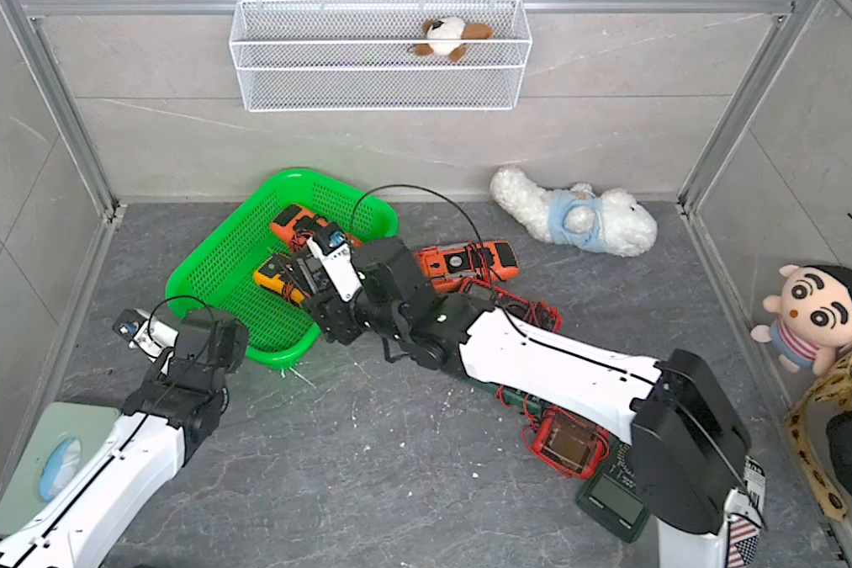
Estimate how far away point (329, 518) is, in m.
0.844
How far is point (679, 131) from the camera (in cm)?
114.3
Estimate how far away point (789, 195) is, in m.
1.005
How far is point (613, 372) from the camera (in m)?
0.525
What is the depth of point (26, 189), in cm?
100.8
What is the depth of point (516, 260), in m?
1.101
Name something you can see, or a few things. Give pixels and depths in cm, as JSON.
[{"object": "white plush dog blue shirt", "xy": [580, 217], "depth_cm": 103.2}, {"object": "small brown white plush", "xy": [443, 36], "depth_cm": 88.3}, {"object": "cartoon boy plush doll", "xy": [817, 309], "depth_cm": 82.8}]
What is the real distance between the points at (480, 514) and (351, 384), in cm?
27.1
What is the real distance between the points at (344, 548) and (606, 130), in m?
0.846
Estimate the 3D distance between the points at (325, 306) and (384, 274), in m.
0.137
